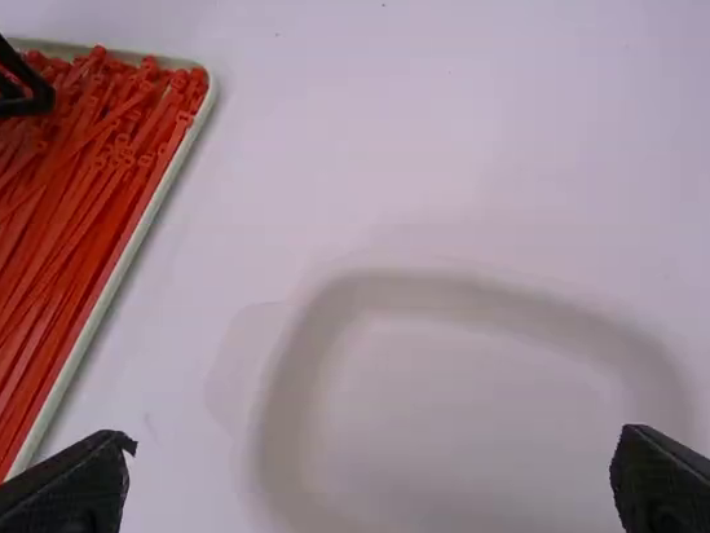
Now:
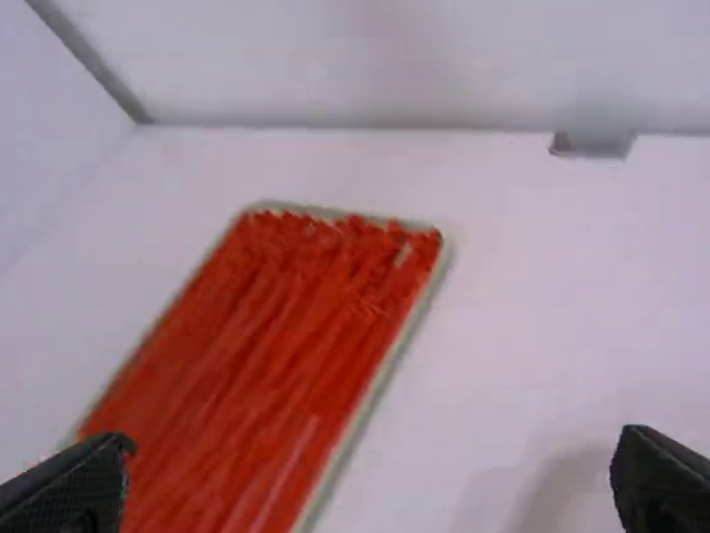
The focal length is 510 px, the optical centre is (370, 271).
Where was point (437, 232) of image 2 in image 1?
[203, 70]
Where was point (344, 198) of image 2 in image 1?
[91, 32]
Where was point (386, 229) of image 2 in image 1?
[140, 68]
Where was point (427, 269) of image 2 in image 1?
[191, 113]
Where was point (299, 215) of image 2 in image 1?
[24, 51]
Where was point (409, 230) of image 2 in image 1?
[169, 69]
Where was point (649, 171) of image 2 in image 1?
[424, 8]
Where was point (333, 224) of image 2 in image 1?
[72, 62]
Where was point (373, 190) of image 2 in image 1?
[127, 23]
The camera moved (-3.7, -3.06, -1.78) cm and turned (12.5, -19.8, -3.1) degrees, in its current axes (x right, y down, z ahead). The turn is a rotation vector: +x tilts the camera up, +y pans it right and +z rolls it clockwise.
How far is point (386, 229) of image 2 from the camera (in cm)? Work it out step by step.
Same point in image 1: (140, 68)
Lens distortion: small
Corrected for the turn = (140, 68) rotated by (-12.5, 19.8, 3.1) degrees = (344, 194)
Shift in x = 344 − 386 = -42 px
Pixels from centre = 344 − 370 = -26 px
Depth = (focal length × move right − pixels from centre × move ahead) ÷ shift = (510 × (-3.7) − (-26) × (-1.78)) ÷ (-42) = (-1887 − 46.28) ÷ (-42) = -1933.28 ÷ (-42) = 46.0 cm
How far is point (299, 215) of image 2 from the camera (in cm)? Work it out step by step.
Same point in image 1: (24, 51)
Lens distortion: small
Corrected for the turn = (24, 51) rotated by (-12.5, 19.8, 3.1) degrees = (259, 184)
Shift in x = 259 − 299 = -40 px
Pixels from centre = 259 − 370 = -111 px
Depth = (focal length × move right − pixels from centre × move ahead) ÷ shift = (510 × (-3.7) − (-111) × (-1.78)) ÷ (-40) = (-1887 − 197.58) ÷ (-40) = -2084.58 ÷ (-40) = 52.1 cm
